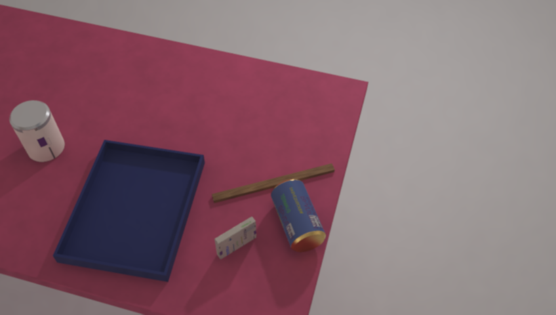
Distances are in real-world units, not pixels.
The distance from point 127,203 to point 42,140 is 0.204 meters.
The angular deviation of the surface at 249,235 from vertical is 0 degrees.
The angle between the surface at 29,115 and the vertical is 90 degrees.
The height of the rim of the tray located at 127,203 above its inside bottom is 0.022 meters.
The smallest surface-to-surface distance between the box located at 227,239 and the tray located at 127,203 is 0.072 meters.
